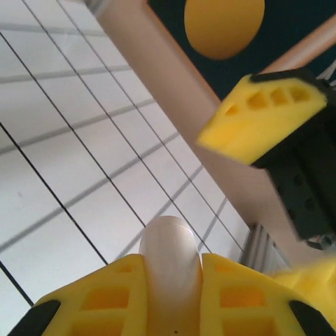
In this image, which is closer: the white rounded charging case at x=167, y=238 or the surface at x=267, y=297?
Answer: the surface at x=267, y=297
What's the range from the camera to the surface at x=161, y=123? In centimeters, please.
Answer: 65.2 cm
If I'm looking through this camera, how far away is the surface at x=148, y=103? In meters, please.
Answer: 0.654 m
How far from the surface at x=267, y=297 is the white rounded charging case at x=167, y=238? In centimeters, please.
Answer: 3.7 cm
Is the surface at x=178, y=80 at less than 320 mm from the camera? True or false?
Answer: false
